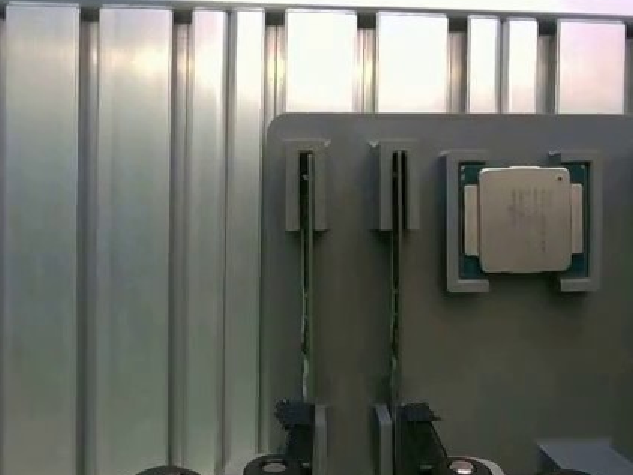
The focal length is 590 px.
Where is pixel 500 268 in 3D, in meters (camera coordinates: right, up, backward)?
(0.075, -0.013, -0.238)

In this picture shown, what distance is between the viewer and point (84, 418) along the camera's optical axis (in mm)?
260

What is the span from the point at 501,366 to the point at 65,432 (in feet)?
0.628

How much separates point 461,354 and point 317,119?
4.64 inches

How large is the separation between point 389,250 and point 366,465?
0.092 meters

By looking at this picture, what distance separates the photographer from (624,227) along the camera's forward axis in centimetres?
25.1

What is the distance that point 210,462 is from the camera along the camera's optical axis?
0.260 metres

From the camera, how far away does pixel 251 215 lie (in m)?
0.258

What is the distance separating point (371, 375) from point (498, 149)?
0.364 feet

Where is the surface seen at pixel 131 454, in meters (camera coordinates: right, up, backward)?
(-0.081, -0.095, -0.260)

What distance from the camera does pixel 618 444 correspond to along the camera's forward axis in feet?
0.831

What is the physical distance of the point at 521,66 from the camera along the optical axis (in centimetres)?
25.7

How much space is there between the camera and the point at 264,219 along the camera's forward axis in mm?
258

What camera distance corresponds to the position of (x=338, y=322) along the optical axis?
0.251 meters

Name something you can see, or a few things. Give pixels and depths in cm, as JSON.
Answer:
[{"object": "grey holder", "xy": [483, 364], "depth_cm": 25.1}, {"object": "CPU", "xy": [522, 219], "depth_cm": 23.7}]
